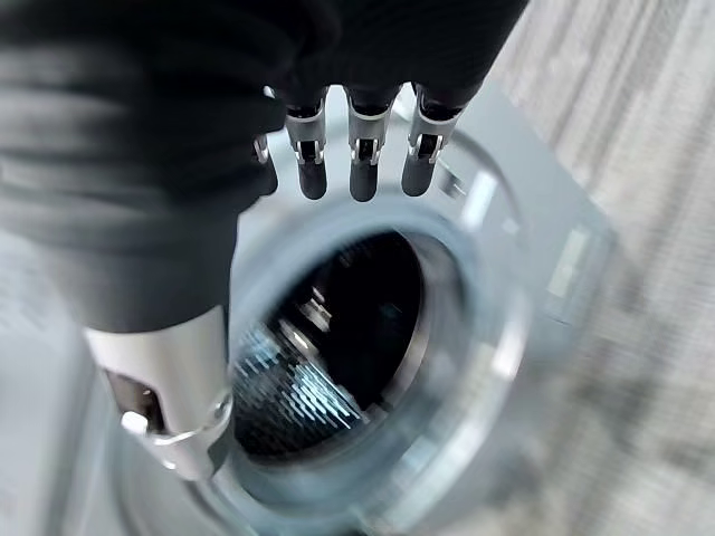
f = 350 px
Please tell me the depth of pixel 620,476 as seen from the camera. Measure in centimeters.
It's roughly 52.8cm from the lens.
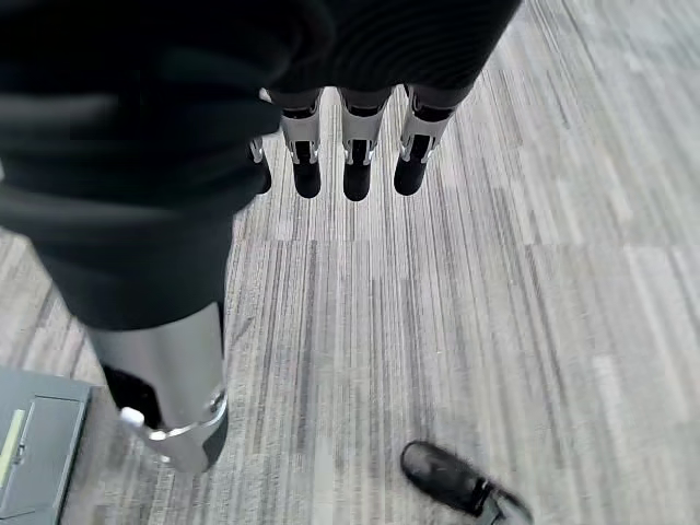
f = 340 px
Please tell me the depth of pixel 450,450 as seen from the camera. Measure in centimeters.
It's roughly 52.8cm from the lens.
